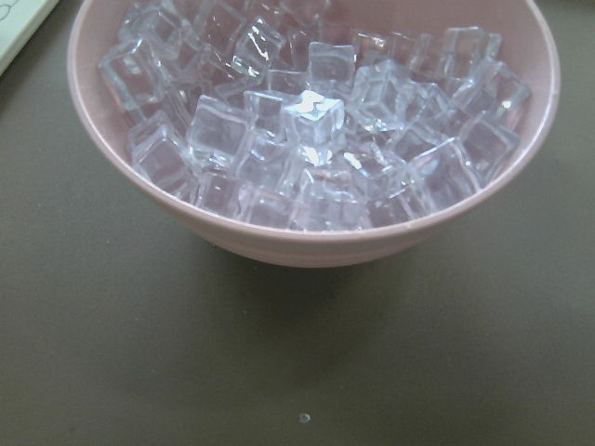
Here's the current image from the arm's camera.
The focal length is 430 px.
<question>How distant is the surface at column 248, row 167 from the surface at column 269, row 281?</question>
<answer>around 72 millimetres</answer>
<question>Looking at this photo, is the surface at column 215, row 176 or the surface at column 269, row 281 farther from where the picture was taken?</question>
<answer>the surface at column 269, row 281</answer>
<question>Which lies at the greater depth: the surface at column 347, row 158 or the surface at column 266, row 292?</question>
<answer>the surface at column 266, row 292</answer>
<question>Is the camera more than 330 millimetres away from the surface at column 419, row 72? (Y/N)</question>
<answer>N</answer>
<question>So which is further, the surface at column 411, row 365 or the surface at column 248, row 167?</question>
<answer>the surface at column 411, row 365</answer>
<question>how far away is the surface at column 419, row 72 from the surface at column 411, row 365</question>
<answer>around 156 millimetres</answer>
